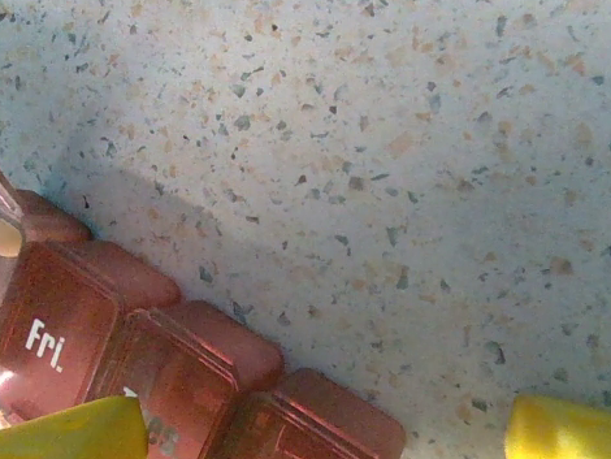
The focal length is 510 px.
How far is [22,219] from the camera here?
0.110 meters

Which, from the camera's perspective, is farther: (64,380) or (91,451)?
(64,380)

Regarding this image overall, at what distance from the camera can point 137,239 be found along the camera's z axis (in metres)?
0.123

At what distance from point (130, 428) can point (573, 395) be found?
3.06 inches

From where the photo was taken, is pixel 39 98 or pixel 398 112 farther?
pixel 39 98

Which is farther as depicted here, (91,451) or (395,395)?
(395,395)

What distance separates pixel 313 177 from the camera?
10.6cm

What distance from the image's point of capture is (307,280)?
0.107 m

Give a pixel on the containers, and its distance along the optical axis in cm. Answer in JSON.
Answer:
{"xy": [147, 364], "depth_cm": 9.6}

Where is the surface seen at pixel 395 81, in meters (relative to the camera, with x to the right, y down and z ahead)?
(0.018, -0.029, 0.099)

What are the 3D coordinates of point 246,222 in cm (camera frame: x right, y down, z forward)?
(-1.3, -0.1, 11.2)

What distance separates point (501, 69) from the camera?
0.092 metres

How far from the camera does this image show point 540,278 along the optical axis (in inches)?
3.54

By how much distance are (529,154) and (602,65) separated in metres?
0.019

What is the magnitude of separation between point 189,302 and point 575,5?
9.3 centimetres

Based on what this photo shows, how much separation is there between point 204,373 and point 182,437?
0.042 feet

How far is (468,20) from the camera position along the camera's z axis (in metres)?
0.093

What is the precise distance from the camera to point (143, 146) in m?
0.121
